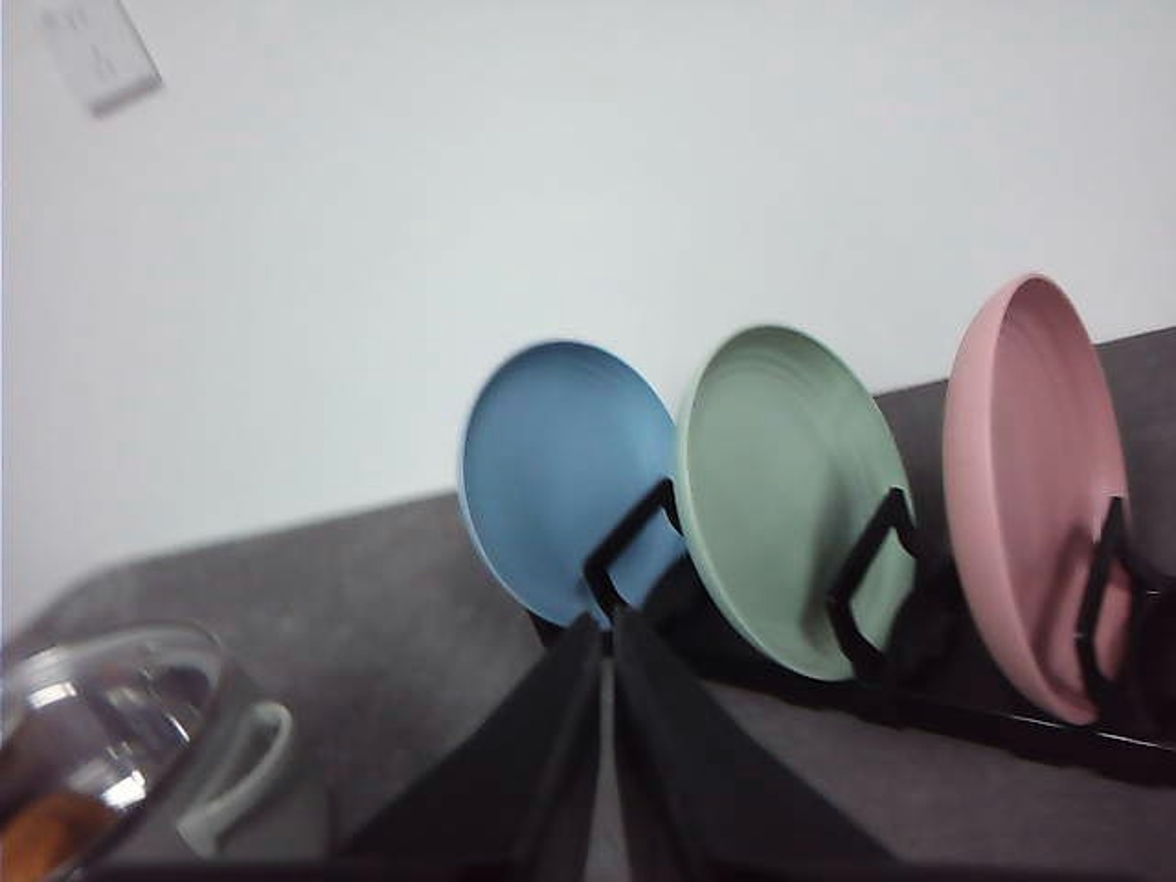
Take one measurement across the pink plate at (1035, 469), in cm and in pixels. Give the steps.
True size ≈ 18.4 cm
Edges: (1035, 276), (1035, 702)
Size in pixels = 702 - 276 = 426 px
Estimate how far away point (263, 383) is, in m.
0.88
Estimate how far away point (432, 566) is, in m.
0.76
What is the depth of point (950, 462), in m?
0.32
